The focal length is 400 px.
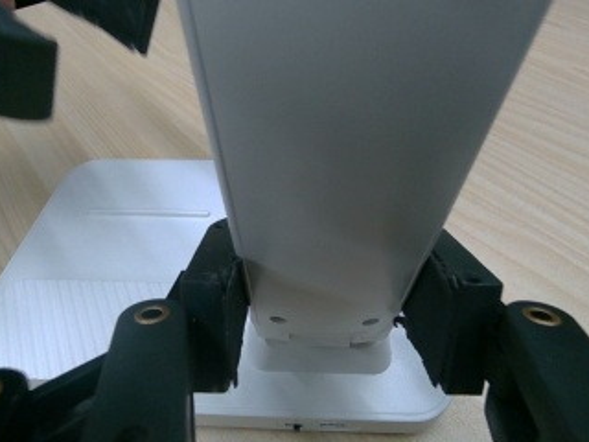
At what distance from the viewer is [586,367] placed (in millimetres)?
56

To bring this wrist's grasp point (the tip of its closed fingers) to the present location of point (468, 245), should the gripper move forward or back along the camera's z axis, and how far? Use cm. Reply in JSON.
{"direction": "forward", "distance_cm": 7.0}

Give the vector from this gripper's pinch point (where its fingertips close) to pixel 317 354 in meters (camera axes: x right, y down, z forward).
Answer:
(0.000, 0.034, 0.010)

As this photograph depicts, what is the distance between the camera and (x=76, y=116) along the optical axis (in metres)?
0.251

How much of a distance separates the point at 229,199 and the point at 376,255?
29mm

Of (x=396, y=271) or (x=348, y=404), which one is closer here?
(x=396, y=271)

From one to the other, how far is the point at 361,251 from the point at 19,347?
136 millimetres

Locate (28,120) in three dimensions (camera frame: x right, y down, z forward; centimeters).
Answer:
(-6.4, -2.4, 9.4)

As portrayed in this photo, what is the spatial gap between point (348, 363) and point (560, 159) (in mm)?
179

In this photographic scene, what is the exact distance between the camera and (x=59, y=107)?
0.847 ft

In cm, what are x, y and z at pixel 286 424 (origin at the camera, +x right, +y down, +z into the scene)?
(-0.2, 5.9, 11.7)

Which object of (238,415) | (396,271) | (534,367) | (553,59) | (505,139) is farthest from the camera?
(553,59)

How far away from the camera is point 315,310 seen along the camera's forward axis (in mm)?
94

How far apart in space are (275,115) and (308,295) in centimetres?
4.8

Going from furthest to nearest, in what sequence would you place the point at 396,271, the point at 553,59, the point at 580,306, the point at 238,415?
the point at 553,59
the point at 580,306
the point at 238,415
the point at 396,271

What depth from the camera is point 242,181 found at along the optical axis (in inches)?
2.44

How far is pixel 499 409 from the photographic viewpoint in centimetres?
6.8

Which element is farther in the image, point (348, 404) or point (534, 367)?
point (348, 404)

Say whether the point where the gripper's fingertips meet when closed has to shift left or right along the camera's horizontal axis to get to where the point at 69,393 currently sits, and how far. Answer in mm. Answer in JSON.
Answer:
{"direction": "left", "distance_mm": 42}

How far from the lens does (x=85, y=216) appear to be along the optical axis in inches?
7.59

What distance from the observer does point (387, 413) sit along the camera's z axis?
11.2 centimetres

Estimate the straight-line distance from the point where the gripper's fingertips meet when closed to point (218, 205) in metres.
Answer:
0.094

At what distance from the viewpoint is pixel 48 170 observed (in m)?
0.220

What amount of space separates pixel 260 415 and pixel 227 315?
0.054 meters

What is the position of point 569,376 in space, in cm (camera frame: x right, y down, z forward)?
(3.7, 2.1, 5.4)

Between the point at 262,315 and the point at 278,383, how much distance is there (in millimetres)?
35

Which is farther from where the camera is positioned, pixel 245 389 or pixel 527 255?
pixel 527 255
